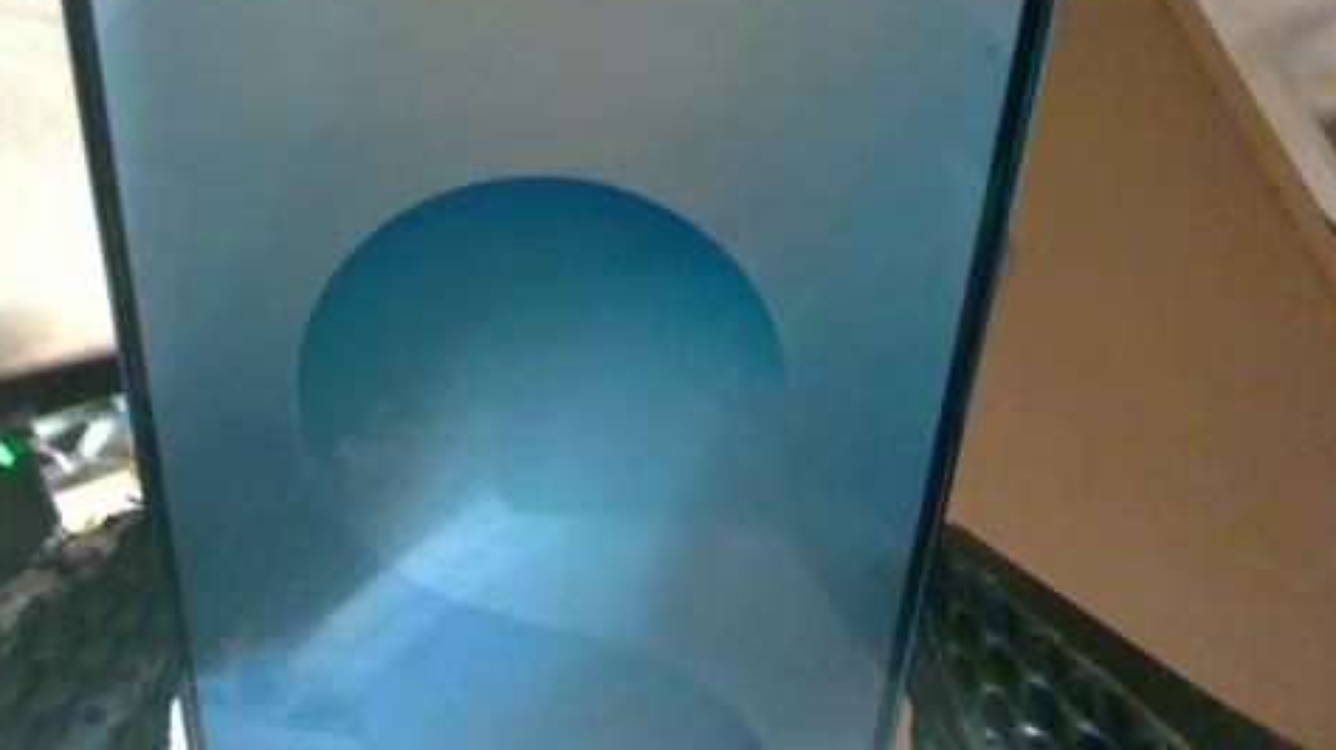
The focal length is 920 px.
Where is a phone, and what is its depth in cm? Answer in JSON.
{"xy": [553, 71], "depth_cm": 7.1}
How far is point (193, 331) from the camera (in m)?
0.079
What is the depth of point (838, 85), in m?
0.071
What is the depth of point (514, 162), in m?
0.074
